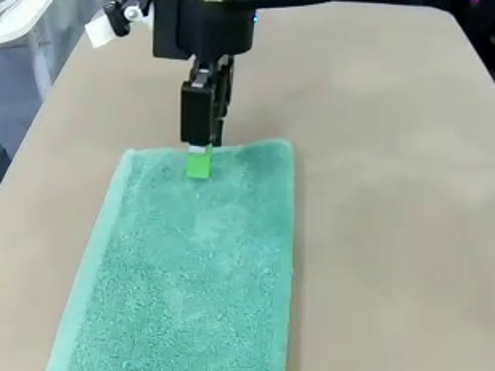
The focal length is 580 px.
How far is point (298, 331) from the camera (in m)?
0.456
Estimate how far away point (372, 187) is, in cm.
56.8
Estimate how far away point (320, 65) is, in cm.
74.4
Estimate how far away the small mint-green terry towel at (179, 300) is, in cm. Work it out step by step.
True span: about 18.4 cm
Opposite edges: (72, 293), (288, 308)
Apparent span = sqrt((288 - 72)^2 + (308 - 293)^2) = 217 px
Depth = focal length * true span / apparent span = 580 * 18.4 / 217 = 49.2 cm
